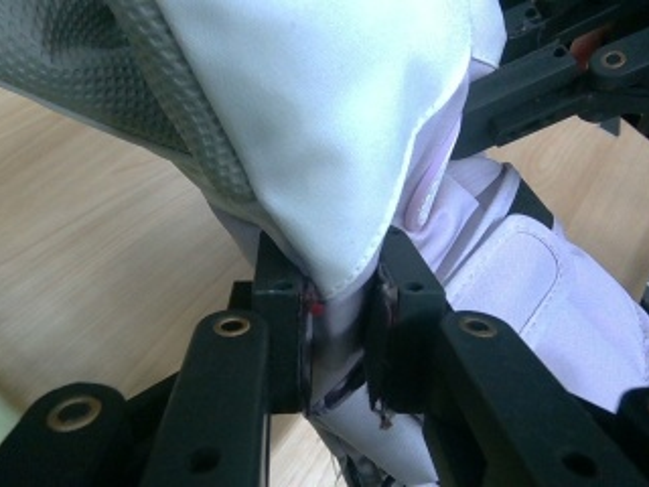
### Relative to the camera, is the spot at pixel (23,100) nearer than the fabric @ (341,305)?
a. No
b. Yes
a.

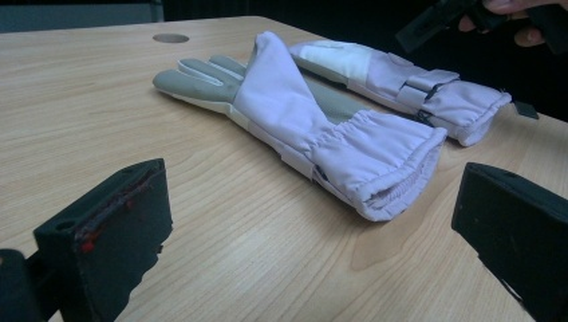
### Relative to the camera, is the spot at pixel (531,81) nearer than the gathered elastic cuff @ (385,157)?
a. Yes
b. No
b.

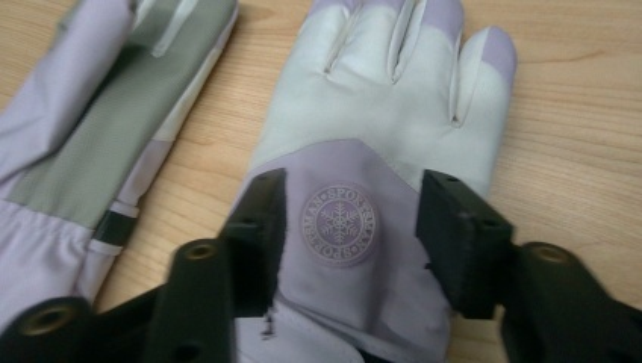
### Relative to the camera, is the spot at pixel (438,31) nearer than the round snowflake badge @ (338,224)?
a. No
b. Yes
a.

